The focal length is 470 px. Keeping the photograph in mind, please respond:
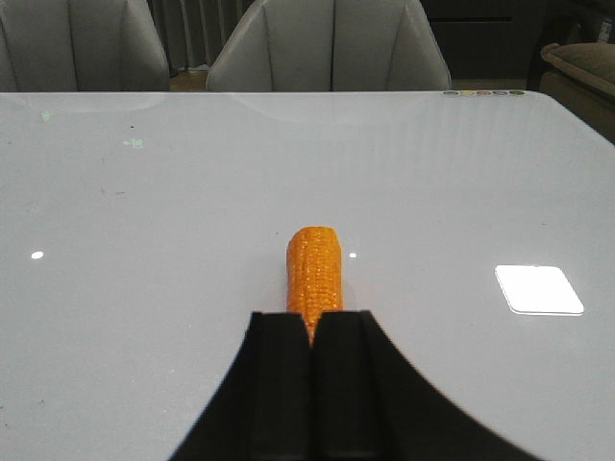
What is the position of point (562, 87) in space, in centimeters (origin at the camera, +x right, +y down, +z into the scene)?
(79.6, -40.6, 147.2)

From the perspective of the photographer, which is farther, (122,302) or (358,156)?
(358,156)

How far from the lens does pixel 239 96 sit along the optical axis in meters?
0.841

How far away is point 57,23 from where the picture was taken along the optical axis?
1120 mm

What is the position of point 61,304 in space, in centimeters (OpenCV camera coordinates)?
(-18.9, 6.7, 37.3)

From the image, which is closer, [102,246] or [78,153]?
[102,246]

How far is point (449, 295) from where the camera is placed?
0.378m

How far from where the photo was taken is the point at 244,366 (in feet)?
0.314

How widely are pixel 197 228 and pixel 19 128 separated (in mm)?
435

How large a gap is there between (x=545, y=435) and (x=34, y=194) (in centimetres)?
53.4

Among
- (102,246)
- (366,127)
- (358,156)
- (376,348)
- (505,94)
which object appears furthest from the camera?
(505,94)

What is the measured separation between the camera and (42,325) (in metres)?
0.354

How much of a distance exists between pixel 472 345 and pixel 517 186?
264 mm

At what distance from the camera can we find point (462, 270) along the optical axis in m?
0.404

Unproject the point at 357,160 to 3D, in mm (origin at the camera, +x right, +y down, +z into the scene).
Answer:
(68, -74, 600)

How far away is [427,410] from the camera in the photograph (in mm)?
80

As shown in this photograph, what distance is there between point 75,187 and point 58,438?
1.108 ft

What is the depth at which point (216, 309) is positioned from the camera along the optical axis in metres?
0.367

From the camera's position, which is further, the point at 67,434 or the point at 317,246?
the point at 317,246

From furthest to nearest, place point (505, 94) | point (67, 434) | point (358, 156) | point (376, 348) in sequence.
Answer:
point (505, 94) → point (358, 156) → point (67, 434) → point (376, 348)

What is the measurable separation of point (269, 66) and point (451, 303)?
0.767m

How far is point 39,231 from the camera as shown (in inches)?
18.34

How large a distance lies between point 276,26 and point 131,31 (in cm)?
34.2
